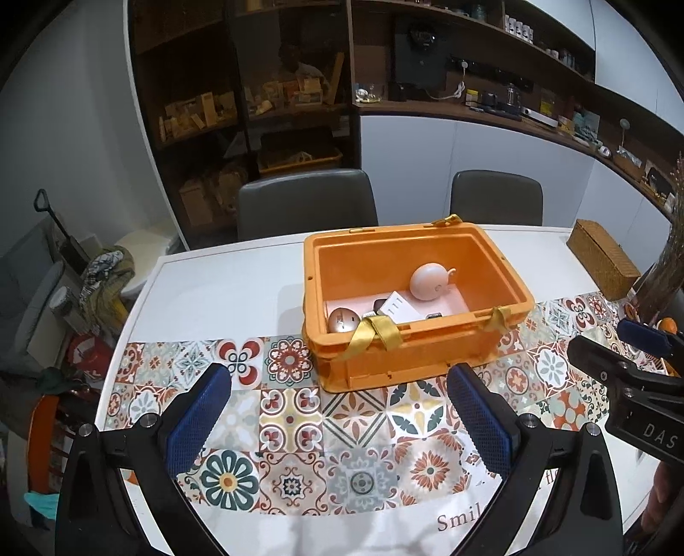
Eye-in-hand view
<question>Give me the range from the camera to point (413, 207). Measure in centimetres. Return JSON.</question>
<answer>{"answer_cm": 105.8}</answer>
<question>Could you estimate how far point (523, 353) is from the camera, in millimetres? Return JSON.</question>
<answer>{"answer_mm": 379}</answer>
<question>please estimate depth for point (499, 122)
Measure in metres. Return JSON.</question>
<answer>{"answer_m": 0.795}</answer>
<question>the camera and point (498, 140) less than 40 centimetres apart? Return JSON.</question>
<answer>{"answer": false}</answer>
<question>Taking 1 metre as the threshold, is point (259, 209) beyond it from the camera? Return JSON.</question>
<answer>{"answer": false}</answer>
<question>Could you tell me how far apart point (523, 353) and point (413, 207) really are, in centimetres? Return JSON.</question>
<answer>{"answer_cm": 82.6}</answer>
